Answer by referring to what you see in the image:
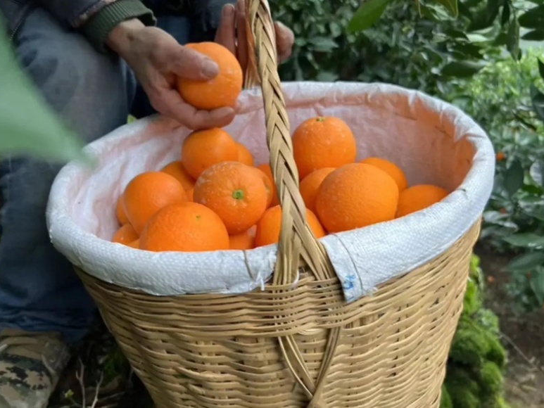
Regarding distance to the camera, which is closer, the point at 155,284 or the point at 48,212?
the point at 155,284

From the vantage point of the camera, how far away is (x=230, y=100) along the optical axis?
0.75 meters

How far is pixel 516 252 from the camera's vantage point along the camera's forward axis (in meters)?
1.32

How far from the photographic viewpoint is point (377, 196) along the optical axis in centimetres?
62

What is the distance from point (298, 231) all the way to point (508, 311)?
0.89 m

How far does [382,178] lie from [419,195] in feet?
0.31

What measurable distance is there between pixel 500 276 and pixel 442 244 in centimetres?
84

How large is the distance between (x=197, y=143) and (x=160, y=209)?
171 mm

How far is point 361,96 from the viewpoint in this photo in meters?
0.87

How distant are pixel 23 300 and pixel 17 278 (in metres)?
0.03

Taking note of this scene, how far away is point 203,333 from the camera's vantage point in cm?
53

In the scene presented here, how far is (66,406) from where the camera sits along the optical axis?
83 cm

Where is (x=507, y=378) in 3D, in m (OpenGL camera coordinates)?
(0.43, -0.32, -1.08)

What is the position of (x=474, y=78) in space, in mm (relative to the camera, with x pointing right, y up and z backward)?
(545, 338, -1591)

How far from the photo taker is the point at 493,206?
102 cm

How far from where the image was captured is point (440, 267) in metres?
0.57

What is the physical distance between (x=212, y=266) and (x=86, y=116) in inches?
14.4

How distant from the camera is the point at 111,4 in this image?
0.70 m

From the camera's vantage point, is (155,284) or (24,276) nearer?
(155,284)

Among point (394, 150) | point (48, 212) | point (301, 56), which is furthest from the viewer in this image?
point (301, 56)

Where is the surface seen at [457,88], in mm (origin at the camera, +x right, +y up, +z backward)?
(399, 248, -1278)

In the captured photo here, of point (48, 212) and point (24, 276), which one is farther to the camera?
point (24, 276)

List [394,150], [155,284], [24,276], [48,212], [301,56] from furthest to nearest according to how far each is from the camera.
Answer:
1. [301,56]
2. [394,150]
3. [24,276]
4. [48,212]
5. [155,284]
